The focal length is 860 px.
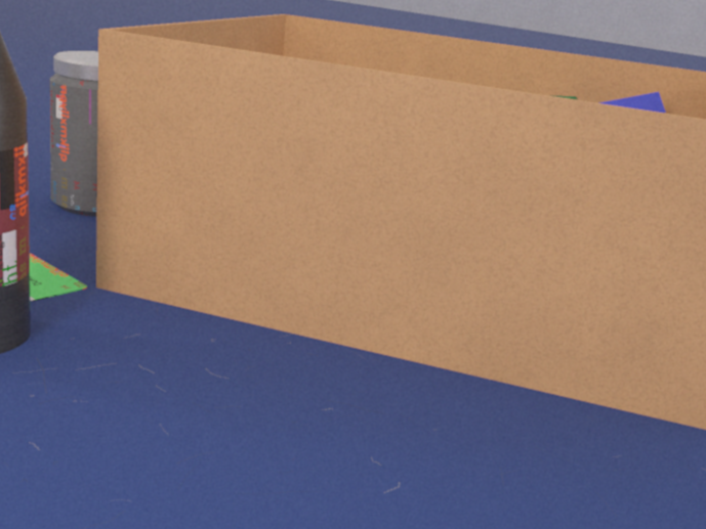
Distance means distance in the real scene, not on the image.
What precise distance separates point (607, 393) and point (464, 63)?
365mm

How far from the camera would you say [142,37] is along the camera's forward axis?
516 mm

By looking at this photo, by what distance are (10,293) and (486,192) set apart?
26.8 cm

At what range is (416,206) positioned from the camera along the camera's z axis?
0.495 m

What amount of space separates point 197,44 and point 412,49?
302 mm

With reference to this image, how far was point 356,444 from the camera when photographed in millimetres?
431

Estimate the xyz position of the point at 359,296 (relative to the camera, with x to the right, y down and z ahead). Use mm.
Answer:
(4, 19, 524)

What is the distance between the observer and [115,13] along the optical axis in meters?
2.372

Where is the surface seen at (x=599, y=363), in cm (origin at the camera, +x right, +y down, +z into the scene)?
(14.1, 5.7, 49.0)

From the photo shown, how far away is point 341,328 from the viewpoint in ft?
1.752

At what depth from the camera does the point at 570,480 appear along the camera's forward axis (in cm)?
42.0

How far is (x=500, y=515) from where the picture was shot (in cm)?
38.8

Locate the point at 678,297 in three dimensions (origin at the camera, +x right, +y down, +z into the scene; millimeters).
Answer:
(177, 18, 466)

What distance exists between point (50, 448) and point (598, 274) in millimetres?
296

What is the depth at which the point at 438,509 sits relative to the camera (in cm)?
38.8

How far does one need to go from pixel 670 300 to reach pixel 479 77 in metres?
0.347

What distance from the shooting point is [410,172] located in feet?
1.609

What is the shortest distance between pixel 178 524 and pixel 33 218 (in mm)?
414
